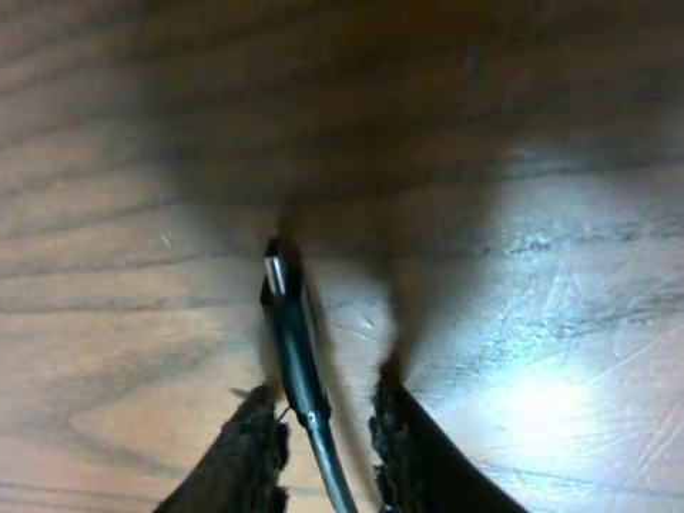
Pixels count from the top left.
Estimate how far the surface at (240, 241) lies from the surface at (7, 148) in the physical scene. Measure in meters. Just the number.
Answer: 0.039
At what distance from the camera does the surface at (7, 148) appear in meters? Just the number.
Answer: 0.069
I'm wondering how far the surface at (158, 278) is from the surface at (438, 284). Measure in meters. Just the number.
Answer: 0.049
